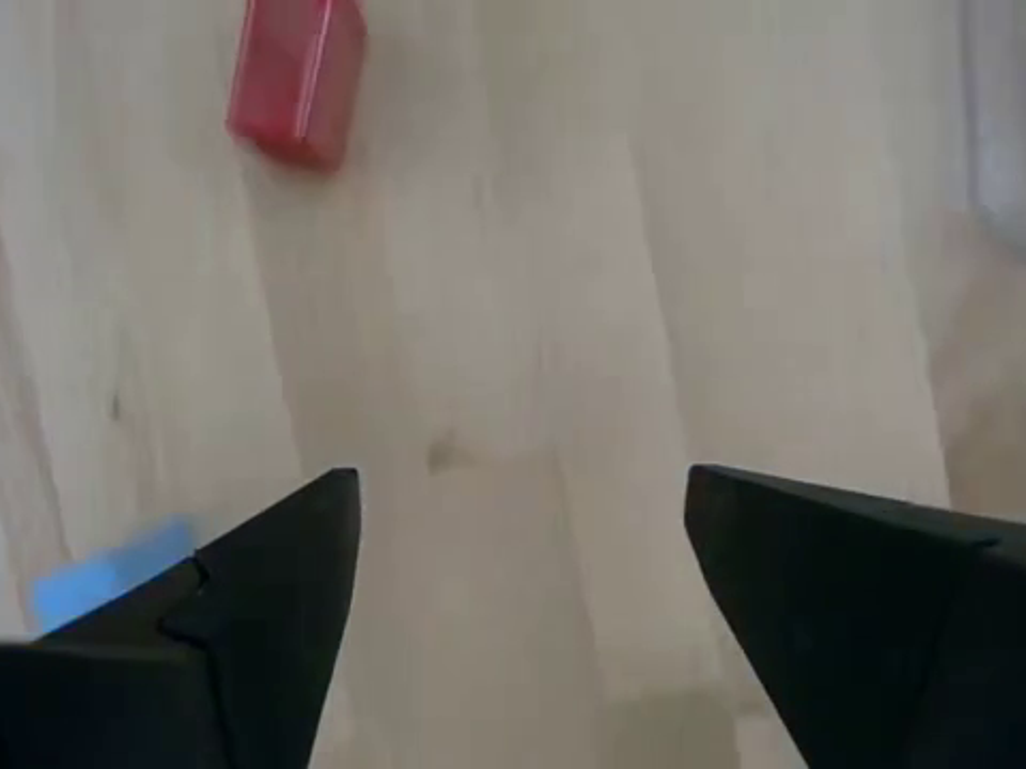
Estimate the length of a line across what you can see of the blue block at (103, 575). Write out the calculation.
Real size ~ 6.1 cm
Edge pixels: (30, 612), (193, 531)
Size in the image = sqrt((193 - 30)**2 + (612 - 531)**2) = 182 px
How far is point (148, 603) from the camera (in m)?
0.064
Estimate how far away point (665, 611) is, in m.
0.261
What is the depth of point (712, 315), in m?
0.255
